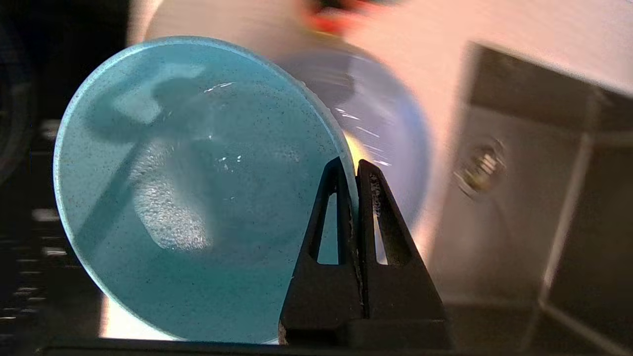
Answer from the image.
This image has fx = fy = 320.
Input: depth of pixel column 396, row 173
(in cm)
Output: 30.4 cm
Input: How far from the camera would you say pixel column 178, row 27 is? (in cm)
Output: 23.6 cm
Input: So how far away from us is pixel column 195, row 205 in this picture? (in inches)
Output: 6.9 in
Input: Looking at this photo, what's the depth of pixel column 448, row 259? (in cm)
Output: 62.9 cm
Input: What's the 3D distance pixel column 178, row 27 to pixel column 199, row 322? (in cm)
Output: 20.4 cm
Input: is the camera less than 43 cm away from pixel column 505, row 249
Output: No
